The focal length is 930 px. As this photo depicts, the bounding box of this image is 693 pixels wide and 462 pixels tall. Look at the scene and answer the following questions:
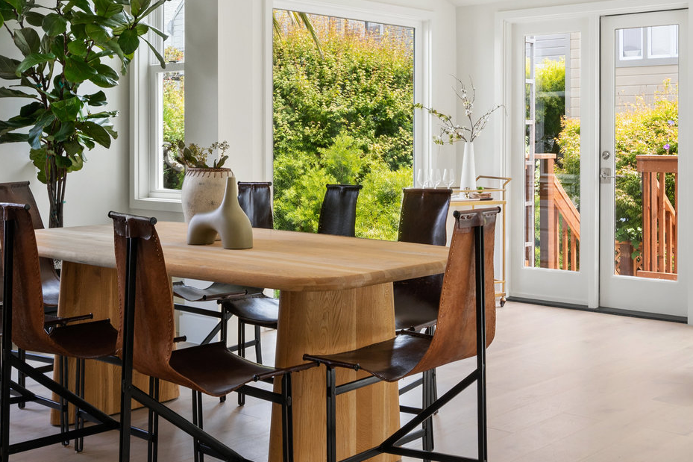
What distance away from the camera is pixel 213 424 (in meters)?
3.97

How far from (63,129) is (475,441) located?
116 inches

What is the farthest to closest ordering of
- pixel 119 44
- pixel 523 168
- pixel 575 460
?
1. pixel 523 168
2. pixel 119 44
3. pixel 575 460

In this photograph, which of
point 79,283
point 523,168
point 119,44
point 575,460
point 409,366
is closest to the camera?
point 409,366

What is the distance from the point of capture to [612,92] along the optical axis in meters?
6.17

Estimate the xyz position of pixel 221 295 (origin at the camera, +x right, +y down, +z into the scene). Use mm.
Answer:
(-519, 266, 4089)

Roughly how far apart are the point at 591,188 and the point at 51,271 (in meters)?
3.55

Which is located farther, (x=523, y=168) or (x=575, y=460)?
(x=523, y=168)

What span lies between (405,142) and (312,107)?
2.45 ft

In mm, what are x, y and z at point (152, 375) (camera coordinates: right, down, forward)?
(-552, 413, 2846)

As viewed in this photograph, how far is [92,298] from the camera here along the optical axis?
159 inches

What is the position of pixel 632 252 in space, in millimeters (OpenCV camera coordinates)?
(1964, 156, 6200)

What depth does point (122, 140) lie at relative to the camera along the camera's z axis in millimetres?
6330

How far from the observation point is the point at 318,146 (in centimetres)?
700

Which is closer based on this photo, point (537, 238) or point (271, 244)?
point (271, 244)

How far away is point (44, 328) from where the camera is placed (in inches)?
130

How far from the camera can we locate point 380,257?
10.5 feet

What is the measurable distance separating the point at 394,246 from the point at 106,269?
1232 millimetres

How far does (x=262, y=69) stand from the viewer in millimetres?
5737

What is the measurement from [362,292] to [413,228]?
95 centimetres

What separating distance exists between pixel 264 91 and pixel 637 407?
118 inches

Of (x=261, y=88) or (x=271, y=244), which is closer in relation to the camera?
(x=271, y=244)

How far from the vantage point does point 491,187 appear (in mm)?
6760
